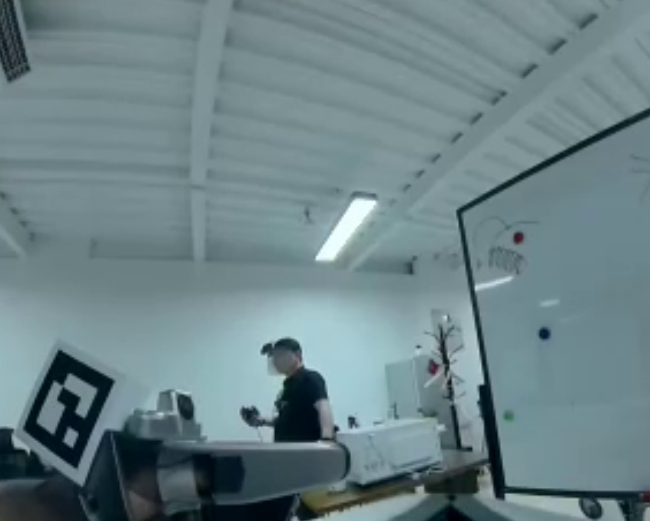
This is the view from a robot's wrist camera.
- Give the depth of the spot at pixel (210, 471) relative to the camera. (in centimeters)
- About 18.9 centimeters.
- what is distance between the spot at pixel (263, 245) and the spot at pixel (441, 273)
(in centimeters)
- They're about 222.2 centimeters apart.
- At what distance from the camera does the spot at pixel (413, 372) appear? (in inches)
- Its depth is about 134.4 inches.
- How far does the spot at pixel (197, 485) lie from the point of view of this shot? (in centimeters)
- Around 18.8 centimeters.
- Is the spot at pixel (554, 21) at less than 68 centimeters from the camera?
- no
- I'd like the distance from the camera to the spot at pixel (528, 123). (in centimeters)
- Looks like 222.8 centimeters.
